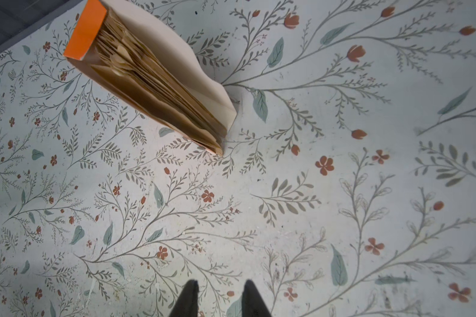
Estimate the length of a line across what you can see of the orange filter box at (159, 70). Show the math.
Physical span ≈ 6.6 cm
Endpoints: (135, 109), (180, 37)
Apparent span = sqrt((180 - 135)^2 + (109 - 37)^2) = 85 px
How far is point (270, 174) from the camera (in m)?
0.216
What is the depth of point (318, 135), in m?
0.203
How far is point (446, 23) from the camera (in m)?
0.174
